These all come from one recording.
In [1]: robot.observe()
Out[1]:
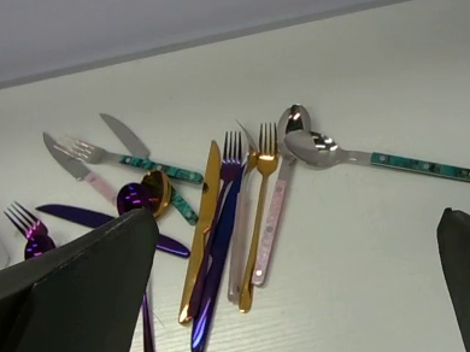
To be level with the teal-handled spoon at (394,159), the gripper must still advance 0.243 m.
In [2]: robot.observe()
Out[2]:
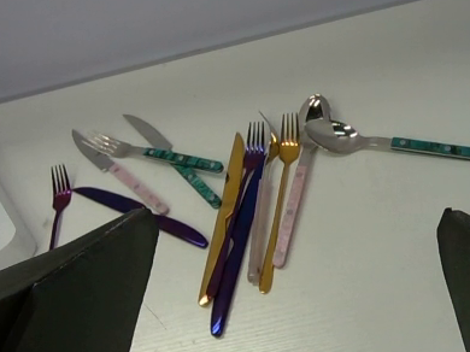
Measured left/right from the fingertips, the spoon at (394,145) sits 0.105 m to the right.
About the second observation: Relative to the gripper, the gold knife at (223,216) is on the left.
